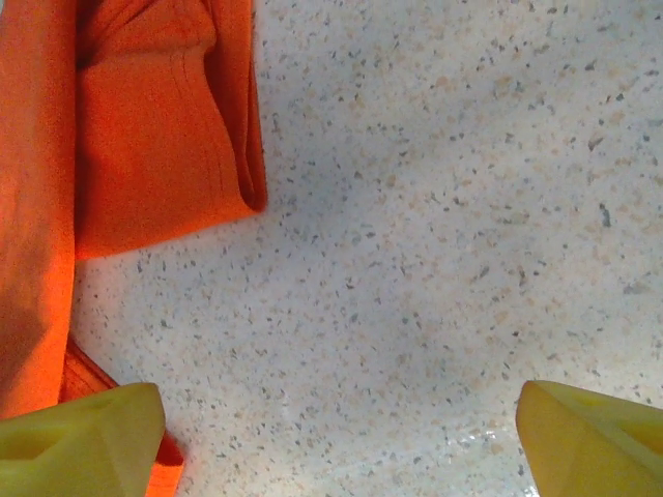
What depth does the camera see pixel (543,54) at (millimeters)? approximately 139 mm
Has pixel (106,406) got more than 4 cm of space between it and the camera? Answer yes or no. yes
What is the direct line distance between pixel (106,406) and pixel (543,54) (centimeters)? approximately 16.4 cm
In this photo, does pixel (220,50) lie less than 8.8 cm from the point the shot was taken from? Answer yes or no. no
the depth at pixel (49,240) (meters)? approximately 0.200 m
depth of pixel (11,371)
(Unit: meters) approximately 0.205 m
